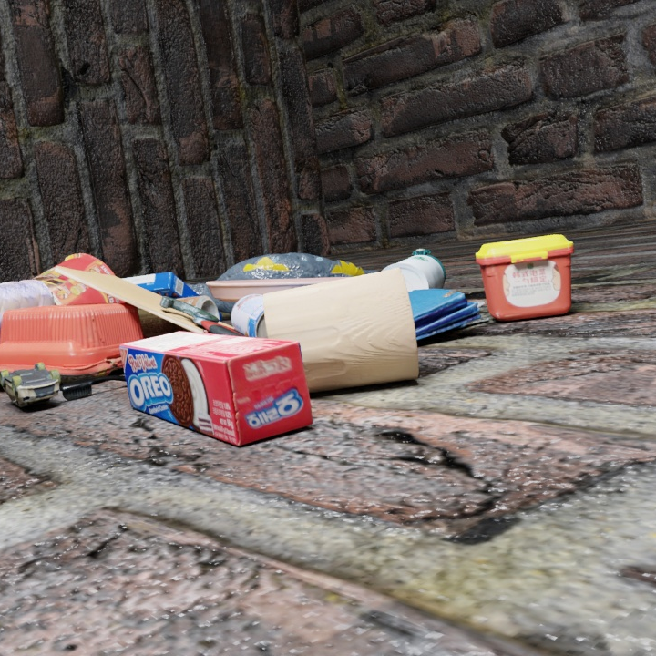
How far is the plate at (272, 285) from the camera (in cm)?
109.8
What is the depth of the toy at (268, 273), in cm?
131.2
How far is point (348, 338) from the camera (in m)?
0.603
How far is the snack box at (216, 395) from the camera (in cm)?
59.5
